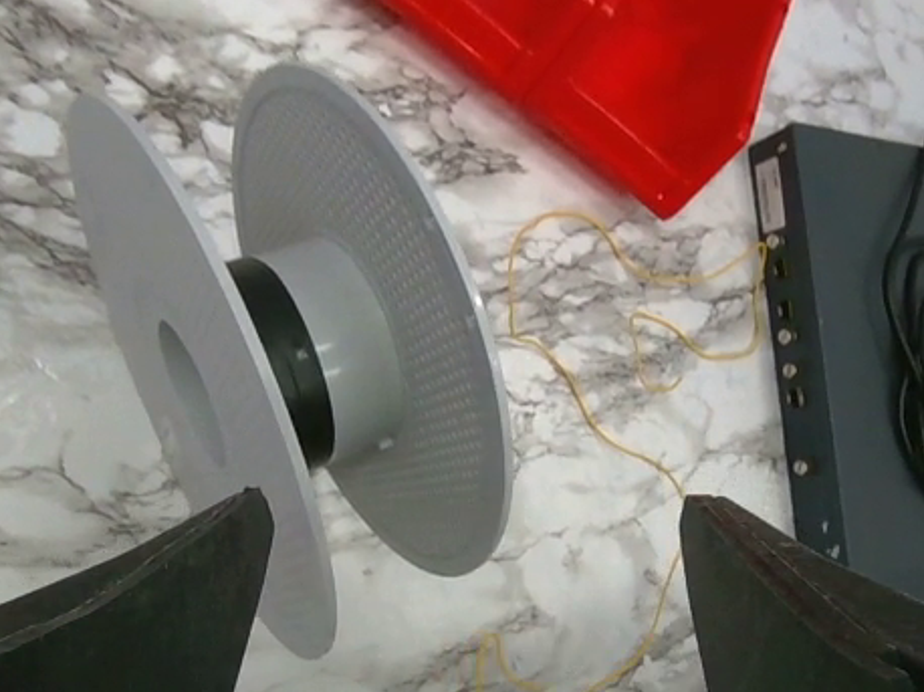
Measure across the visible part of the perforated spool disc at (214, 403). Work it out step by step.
Real span ≈ 18.1 cm
Endpoints: (86, 97), (319, 654)
Span in pixels = √((319 - 86)² + (654 - 97)²) = 604 px
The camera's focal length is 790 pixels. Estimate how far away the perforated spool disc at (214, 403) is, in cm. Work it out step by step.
Depth = focal length × real span / span in pixels = 790 × 18.1 / 604 = 23.7 cm
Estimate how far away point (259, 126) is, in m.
0.295
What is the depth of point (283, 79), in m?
0.263
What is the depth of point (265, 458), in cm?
21.2
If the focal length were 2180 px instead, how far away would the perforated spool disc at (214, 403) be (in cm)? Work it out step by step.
Depth = focal length × real span / span in pixels = 2180 × 18.1 / 604 = 65.3 cm
